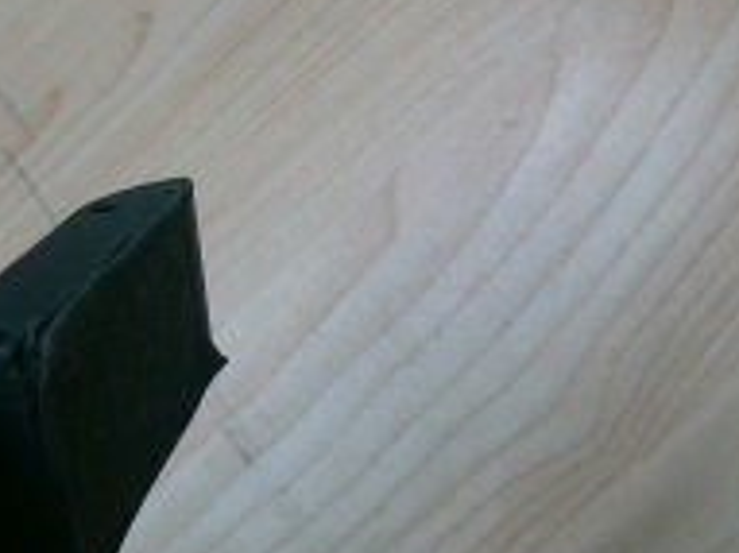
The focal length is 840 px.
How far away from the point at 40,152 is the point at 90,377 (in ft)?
0.570

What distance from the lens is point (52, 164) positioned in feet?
0.761

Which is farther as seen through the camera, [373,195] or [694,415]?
[373,195]

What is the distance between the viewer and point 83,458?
0.077 metres

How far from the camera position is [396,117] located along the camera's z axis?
0.656ft

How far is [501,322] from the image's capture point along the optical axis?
173mm

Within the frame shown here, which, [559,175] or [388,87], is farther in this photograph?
[388,87]

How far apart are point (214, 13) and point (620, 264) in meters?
0.132

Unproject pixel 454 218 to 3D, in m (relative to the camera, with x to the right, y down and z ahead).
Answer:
(0.019, -0.013, 0.185)

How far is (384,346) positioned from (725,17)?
0.106m

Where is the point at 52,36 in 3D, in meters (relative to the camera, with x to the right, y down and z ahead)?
(-0.090, -0.069, 0.250)

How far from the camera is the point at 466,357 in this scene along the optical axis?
17.3 centimetres

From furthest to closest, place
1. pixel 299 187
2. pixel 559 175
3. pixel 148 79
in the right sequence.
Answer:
pixel 148 79 → pixel 299 187 → pixel 559 175

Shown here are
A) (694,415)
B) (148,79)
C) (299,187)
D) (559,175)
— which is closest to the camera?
(694,415)

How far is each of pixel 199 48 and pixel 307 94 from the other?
38 mm

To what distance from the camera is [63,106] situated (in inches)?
9.38

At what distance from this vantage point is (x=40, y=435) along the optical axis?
72 mm

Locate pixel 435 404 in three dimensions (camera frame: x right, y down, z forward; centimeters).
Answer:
(1.4, 2.6, 17.2)

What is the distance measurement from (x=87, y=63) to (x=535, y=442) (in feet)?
0.538

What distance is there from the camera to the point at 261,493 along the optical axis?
0.179 meters

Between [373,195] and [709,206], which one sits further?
[373,195]

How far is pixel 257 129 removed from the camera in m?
0.213

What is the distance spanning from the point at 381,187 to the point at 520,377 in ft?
0.184
